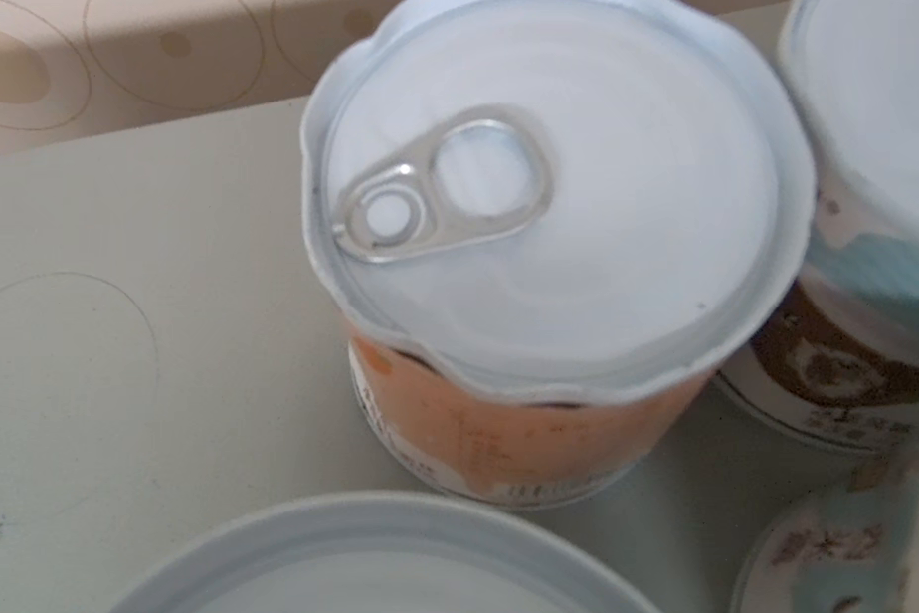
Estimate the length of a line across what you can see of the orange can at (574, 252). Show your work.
Real span ≈ 7.3 cm
Edges: (347, 50), (712, 375)
Span in pixels = √((712 − 347)² + (375 − 50)²) = 489 px
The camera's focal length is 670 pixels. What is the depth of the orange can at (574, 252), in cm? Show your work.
Distance from the camera = focal length × real span / span in pixels = 670 × 7.3 / 489 = 10.0 cm
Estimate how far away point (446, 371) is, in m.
0.09
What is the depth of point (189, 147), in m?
0.18
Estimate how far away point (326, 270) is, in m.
0.10
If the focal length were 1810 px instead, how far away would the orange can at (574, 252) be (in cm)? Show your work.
Distance from the camera = focal length × real span / span in pixels = 1810 × 7.3 / 489 = 27.0 cm
